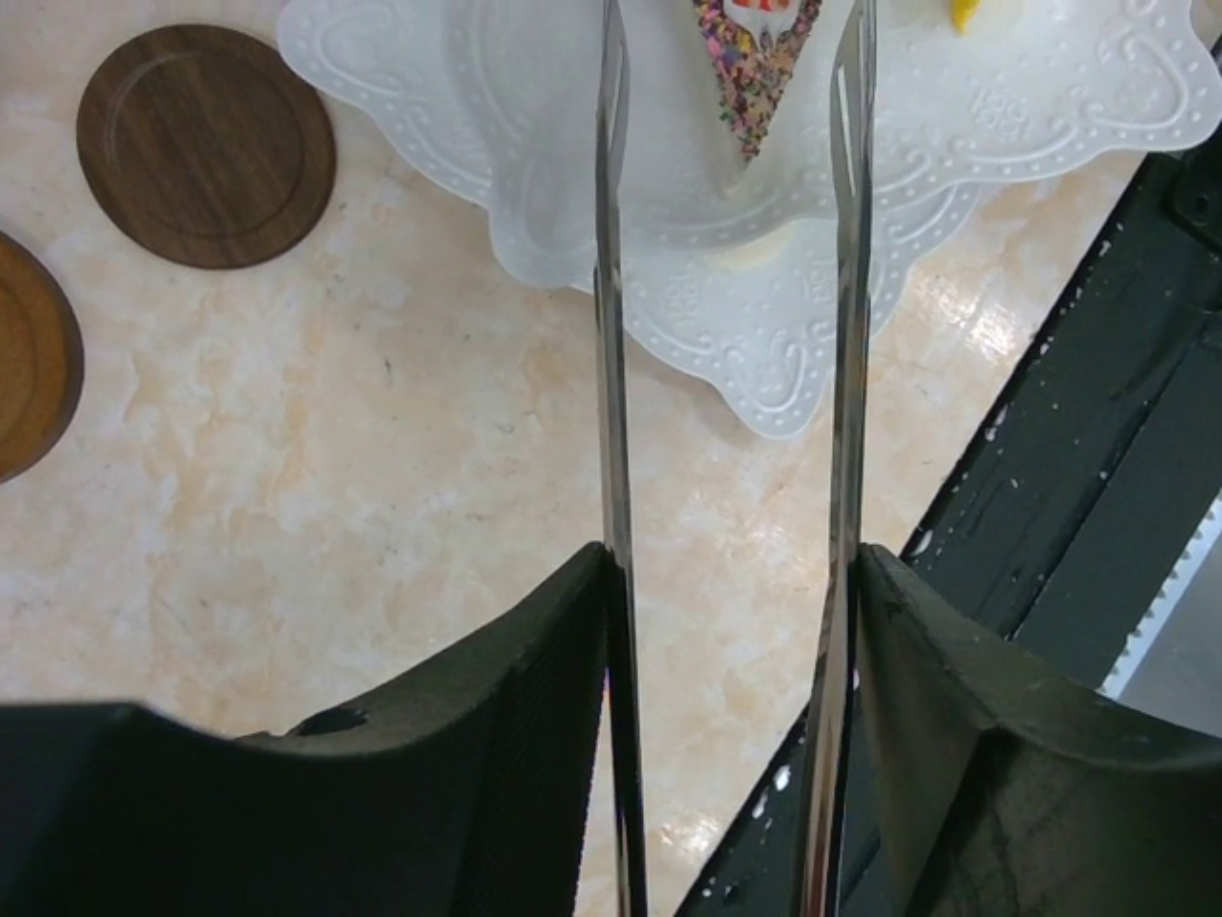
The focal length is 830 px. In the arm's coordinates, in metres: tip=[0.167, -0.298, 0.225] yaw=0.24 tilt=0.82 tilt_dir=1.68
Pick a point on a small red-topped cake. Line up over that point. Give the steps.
Small red-topped cake: at (757, 42)
Spot straight below the gripper: (665, 477)
Offset right in the picture ~ 0.009 m
Offset up in the picture ~ 0.108 m
Picture right, in the arm's axes = (cos(yaw), sin(yaw)) = (cos(0.24), sin(0.24)) = (0.971, 0.238)
Picture up, in the arm's axes = (-sin(yaw), cos(yaw)) = (-0.238, 0.971)
Move = offset right * picture right + offset up * picture up = 0.009 * (0.971, 0.238) + 0.108 * (-0.238, 0.971) = (-0.017, 0.107) m
Goal = tip + move = (0.167, -0.298) + (-0.017, 0.107) = (0.150, -0.191) m
Length of the move = sqrt((-0.017)**2 + 0.107**2) = 0.108 m
Lined up to begin with (within 0.02 m)? 0.108 >= 0.02, so no
